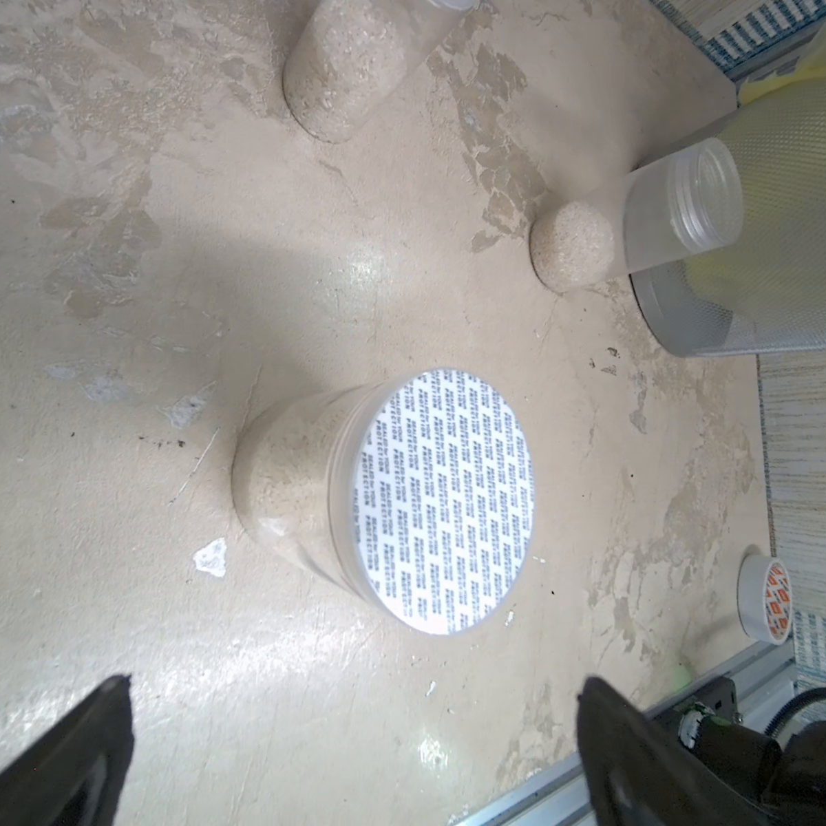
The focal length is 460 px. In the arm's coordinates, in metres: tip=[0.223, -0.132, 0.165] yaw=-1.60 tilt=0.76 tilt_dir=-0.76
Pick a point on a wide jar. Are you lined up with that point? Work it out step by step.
Wide jar: pixel (288, 501)
Where the gripper would land if lowered vertically: (195, 534)
Gap right in the picture: about 0.018 m
Gap up in the picture: about 0.020 m
Picture right, in the arm's axes = (cos(yaw), sin(yaw)) = (cos(-1.60), sin(-1.60)) = (-0.029, -1.000)
Picture up, in the arm's axes = (-sin(yaw), cos(yaw)) = (1.000, -0.029)
Move = gap right * picture right + gap up * picture up = 0.018 * (-0.029, -1.000) + 0.020 * (1.000, -0.029) = (0.019, -0.019) m
New position = tip + move = (0.223, -0.132) + (0.019, -0.019) = (0.242, -0.151) m
Distance to move = sqrt(0.019^2 + (-0.019)^2) = 0.027 m
Lined up (within 0.02 m)? 0.027 >= 0.02, so no
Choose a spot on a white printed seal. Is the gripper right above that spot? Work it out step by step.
White printed seal: pixel (444, 501)
Where the gripper would land if lowered vertically: (195, 534)
Gap right in the picture: about 0.051 m
Gap up in the picture: about 0.023 m
Picture right, in the arm's axes = (cos(yaw), sin(yaw)) = (cos(-1.60), sin(-1.60)) = (-0.029, -1.000)
Picture up, in the arm's axes = (-sin(yaw), cos(yaw)) = (1.000, -0.029)
Move = gap right * picture right + gap up * picture up = 0.051 * (-0.029, -1.000) + 0.023 * (1.000, -0.029) = (0.022, -0.052) m
New position = tip + move = (0.223, -0.132) + (0.022, -0.052) = (0.245, -0.184) m
Distance to move = sqrt(0.022^2 + (-0.052)^2) = 0.056 m
Lined up (within 0.02 m)? 0.056 >= 0.02, so no
